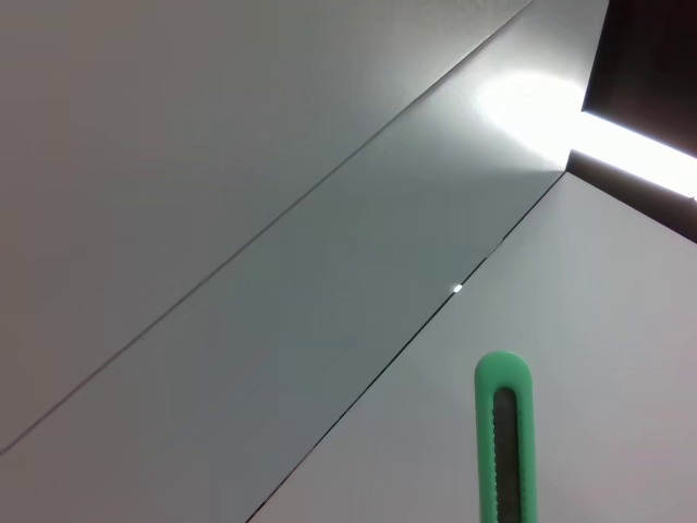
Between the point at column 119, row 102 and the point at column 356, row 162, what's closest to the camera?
The point at column 119, row 102
